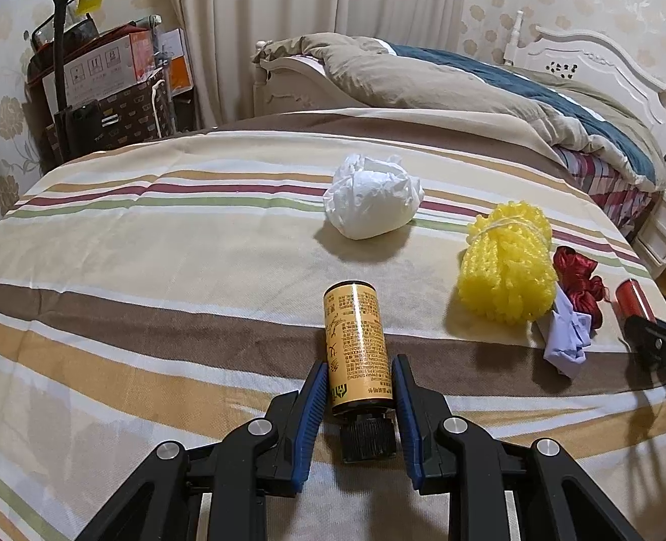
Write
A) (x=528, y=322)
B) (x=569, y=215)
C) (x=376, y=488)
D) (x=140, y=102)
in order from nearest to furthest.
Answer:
1. (x=376, y=488)
2. (x=528, y=322)
3. (x=569, y=215)
4. (x=140, y=102)

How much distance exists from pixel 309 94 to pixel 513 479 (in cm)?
100.2

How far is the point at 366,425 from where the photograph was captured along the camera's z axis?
0.095 meters

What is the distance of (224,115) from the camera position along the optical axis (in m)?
1.626

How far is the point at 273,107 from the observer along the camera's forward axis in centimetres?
129.8

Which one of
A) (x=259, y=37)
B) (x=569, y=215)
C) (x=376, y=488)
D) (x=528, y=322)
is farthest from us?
(x=259, y=37)

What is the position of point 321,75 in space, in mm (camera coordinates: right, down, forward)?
(-39, -497, 676)

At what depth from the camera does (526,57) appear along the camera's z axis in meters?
1.636

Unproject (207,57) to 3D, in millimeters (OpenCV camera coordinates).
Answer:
(-721, -1190, 1321)

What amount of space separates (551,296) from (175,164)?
319 mm

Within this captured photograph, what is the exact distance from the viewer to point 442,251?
187 millimetres

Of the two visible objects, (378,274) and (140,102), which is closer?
(378,274)

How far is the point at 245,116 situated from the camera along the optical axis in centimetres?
168.3

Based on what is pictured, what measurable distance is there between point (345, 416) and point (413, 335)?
0.058 m

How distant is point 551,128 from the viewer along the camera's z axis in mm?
408

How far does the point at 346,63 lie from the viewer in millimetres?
596

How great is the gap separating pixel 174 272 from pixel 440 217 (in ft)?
0.596

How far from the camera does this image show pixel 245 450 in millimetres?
65

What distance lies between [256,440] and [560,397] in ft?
0.471

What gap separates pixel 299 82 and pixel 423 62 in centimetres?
51.7

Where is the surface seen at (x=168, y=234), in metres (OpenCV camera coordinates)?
(-0.113, -0.026, 0.191)

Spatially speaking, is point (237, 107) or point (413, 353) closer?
point (413, 353)

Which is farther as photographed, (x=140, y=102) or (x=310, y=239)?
(x=140, y=102)
